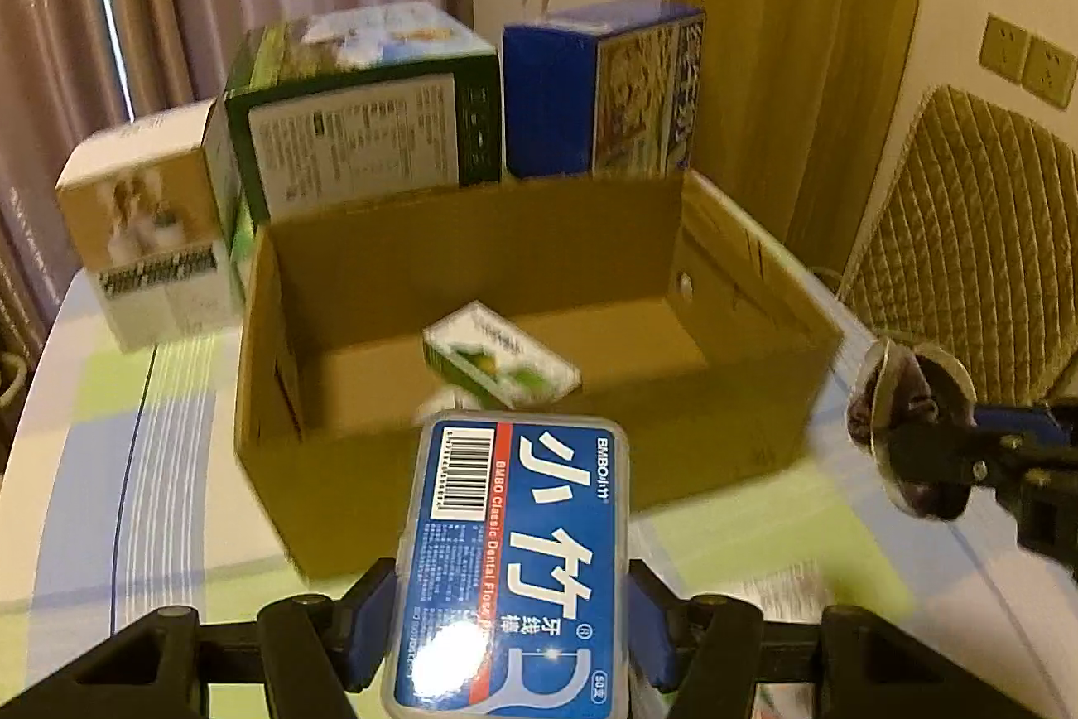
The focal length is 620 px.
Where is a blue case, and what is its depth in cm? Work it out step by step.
Location: (508, 641)
Edge pixels: (397, 571), (622, 580)
Apparent size = √((622 − 397)² + (580 − 571)²) = 225 px
Actual size ≈ 5.1 cm
Distance from the camera = focal length × actual size ÷ apparent size = 620 × 5.1 ÷ 225 = 14.1 cm
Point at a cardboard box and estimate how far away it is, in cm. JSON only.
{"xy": [365, 103], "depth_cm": 39.4}
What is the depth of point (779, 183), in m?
0.87
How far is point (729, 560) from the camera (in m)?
0.38
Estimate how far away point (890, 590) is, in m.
0.35
